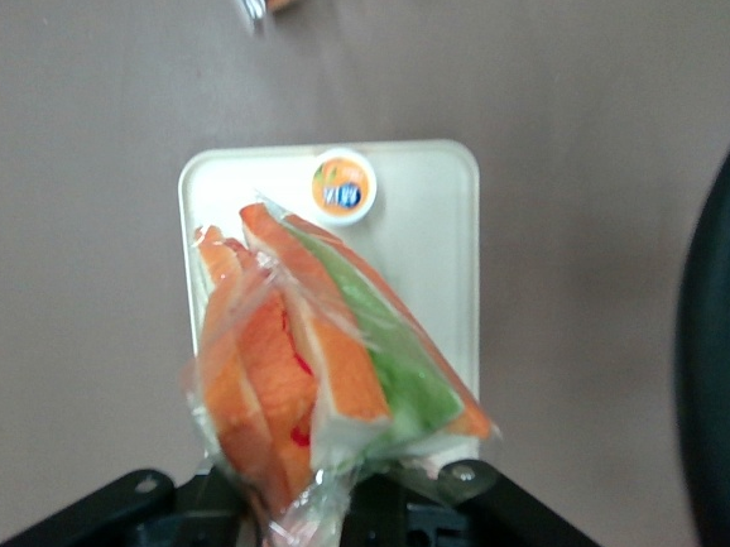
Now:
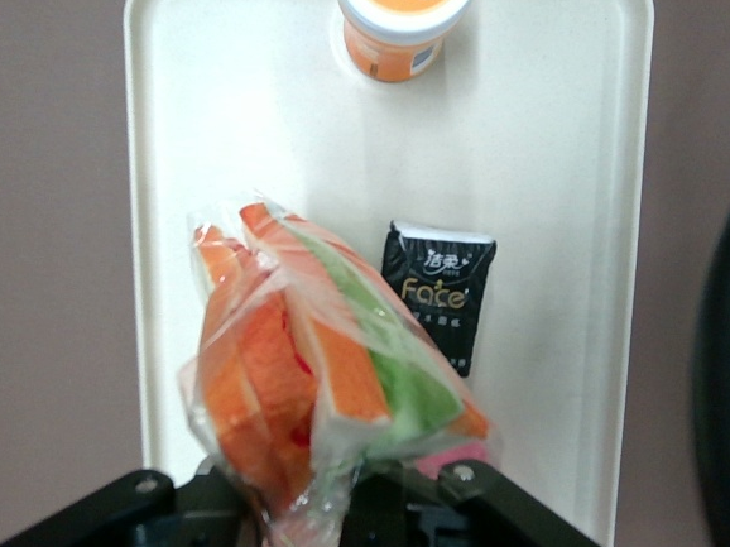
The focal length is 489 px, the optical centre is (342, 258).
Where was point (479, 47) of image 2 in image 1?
[385, 192]
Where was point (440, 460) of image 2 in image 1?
moved
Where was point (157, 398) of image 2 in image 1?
hidden
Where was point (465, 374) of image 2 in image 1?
hidden
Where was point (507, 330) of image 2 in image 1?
hidden
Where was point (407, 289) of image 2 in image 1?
hidden
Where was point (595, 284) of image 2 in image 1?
[457, 321]
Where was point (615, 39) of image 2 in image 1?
[460, 186]
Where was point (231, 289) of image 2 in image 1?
moved
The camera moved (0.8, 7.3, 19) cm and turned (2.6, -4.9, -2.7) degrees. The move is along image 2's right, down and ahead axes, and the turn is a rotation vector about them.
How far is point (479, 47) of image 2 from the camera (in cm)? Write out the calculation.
In image 1: (385, 192)
Lens distortion: small
Corrected for the turn = (385, 192) rotated by (-2.6, 4.9, 2.7) degrees = (430, 217)
Shift in y = 217 - 47 = 170 px
Pixels from centre = 217 - 258 = -41 px
Depth = (focal length * move down - pixels from centre * move ahead) / shift = (489 * 7.3 - (-41) * 19) / 170 = (3569.7 - (-779)) / 170 = 4348.7 / 170 = 25.6 cm
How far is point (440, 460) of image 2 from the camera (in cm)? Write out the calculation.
In image 1: it moved, so can't triangulate
Estimated depth ~ 10.8 cm
